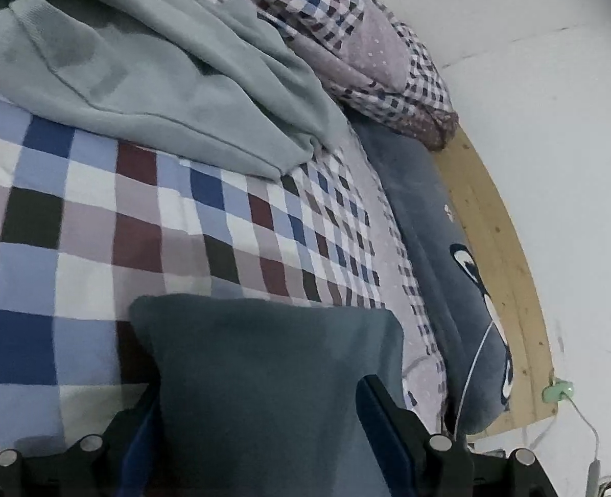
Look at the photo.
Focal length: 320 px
real distance the pale grey-green sweater seen at (128, 57) to the dark blue pillow seen at (450, 272):
805 millimetres.
more distant of point (444, 292) / the pale grey-green sweater seen at (128, 57):
Point (444, 292).
nearer of point (471, 183) and the dark blue pillow seen at (450, 272):
The dark blue pillow seen at (450, 272).
excess range of point (368, 287) relative to point (295, 253):
183 millimetres.
closer to camera (point (177, 142) vs point (519, 429)):
Point (177, 142).
